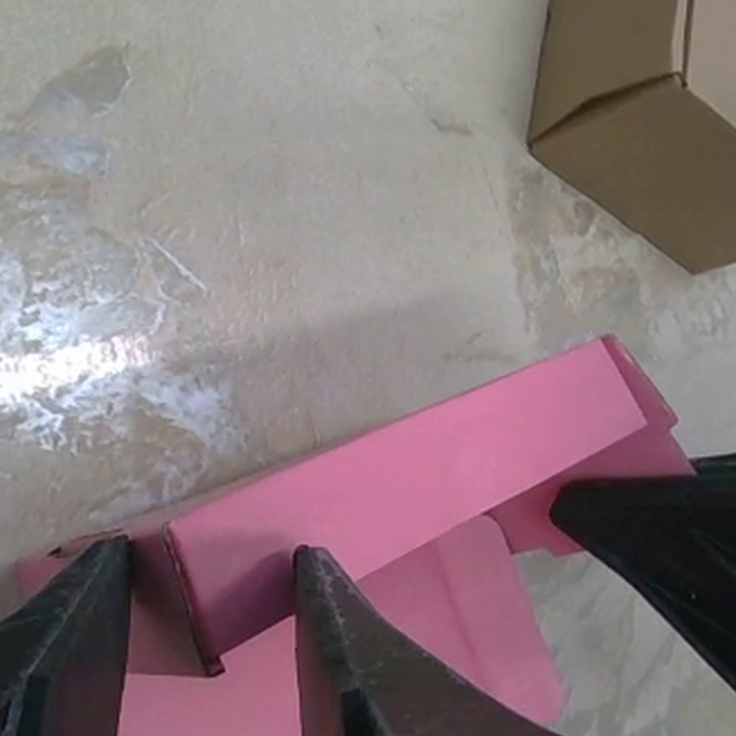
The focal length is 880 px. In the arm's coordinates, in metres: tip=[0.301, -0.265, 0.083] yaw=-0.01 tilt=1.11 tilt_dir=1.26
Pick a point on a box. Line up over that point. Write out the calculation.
Box: at (698, 86)
Spot straight below the gripper: (211, 566)
Gap right in the picture ≈ 0.176 m
Gap up in the picture ≈ 0.152 m
Picture right, in the arm's axes = (cos(yaw), sin(yaw)) = (cos(-0.01), sin(-0.01)) = (1.000, -0.010)
Picture up, in the arm's axes = (-sin(yaw), cos(yaw)) = (0.010, 1.000)
Move = gap right × picture right + gap up × picture up = 0.176 × (1.000, -0.010) + 0.152 × (0.010, 1.000) = (0.178, 0.150) m
New position = tip + move = (0.301, -0.265) + (0.178, 0.150) = (0.479, -0.115) m
Distance to move = √(0.178² + 0.150²) = 0.233 m
Lined up before moving (within 0.02 m)? 0.233 ≥ 0.02, so no
